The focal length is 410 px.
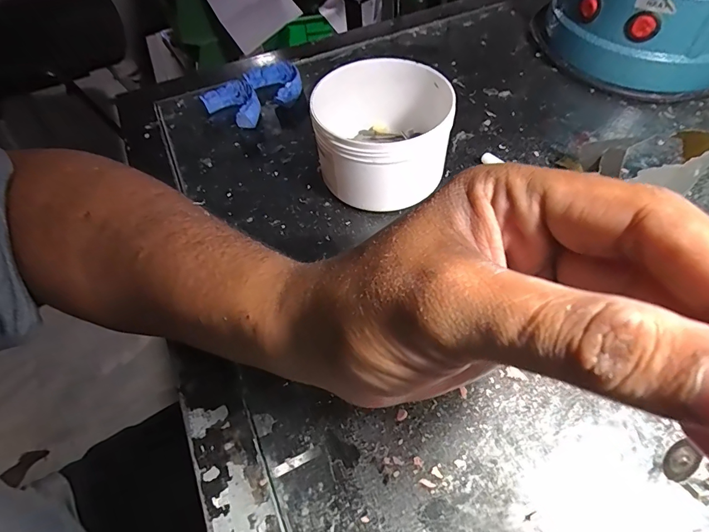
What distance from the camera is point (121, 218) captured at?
0.647 feet

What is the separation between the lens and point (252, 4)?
22.50 inches

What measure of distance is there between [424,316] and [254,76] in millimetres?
348

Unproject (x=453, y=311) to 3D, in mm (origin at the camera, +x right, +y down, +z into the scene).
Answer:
(23, 11, 93)

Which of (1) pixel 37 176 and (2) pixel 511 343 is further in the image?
(1) pixel 37 176

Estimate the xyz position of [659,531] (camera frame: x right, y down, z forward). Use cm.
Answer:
(13.3, 11.6, 17.3)

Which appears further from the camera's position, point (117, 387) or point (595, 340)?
point (117, 387)

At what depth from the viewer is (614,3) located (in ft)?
1.01

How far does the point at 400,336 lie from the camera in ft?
0.34

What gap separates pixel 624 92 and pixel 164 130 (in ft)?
1.29

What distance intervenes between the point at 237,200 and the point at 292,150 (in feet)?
0.21

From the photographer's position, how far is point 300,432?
0.672ft

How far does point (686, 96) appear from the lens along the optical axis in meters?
0.33

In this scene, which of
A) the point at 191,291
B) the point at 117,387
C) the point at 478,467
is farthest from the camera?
the point at 117,387

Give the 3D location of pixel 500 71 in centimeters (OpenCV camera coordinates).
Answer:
(13.3, -17.7, 36.9)

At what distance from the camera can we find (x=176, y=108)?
1.211ft

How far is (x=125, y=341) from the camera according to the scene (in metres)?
1.14

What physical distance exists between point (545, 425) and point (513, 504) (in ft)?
0.13

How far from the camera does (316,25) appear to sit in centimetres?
64.5

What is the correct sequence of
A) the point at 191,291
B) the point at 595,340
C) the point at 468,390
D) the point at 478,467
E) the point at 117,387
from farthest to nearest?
the point at 117,387, the point at 468,390, the point at 478,467, the point at 191,291, the point at 595,340

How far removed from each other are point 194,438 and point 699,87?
442 millimetres

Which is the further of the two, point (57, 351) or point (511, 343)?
point (57, 351)

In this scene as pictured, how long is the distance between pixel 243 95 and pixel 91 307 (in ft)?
0.74
